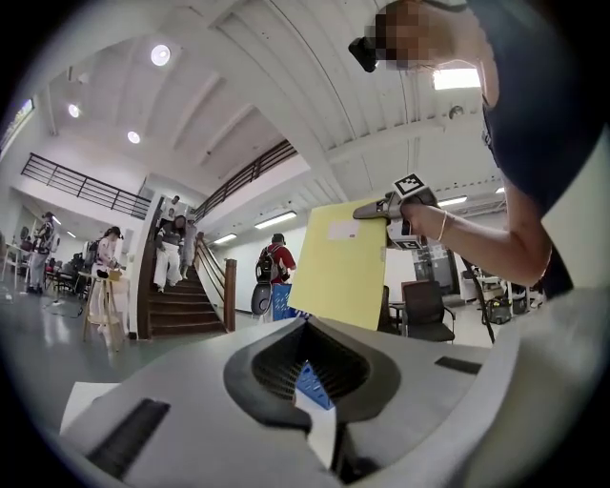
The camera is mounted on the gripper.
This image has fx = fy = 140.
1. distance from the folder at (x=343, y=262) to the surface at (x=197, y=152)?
Looks like 7.93m.
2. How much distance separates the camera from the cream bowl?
I can't spot any cream bowl.
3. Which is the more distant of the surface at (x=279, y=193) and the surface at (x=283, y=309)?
It would be the surface at (x=279, y=193).
